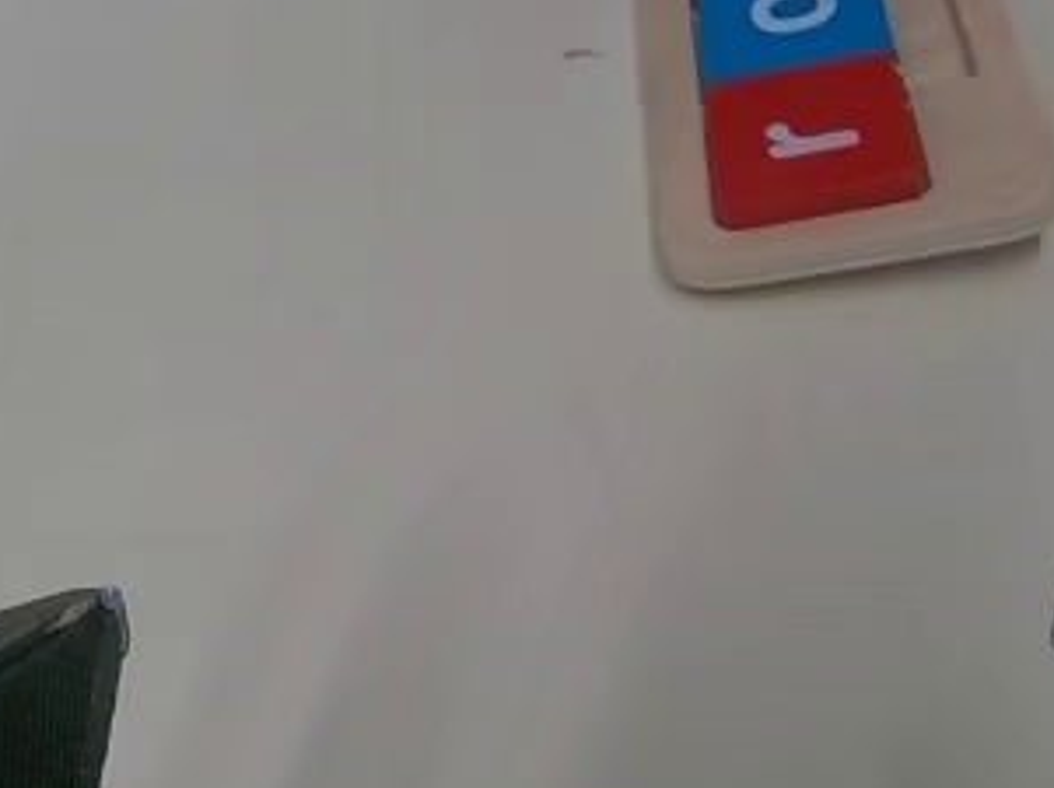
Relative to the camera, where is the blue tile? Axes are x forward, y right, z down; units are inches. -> (9.0, 2.2, -3.3)
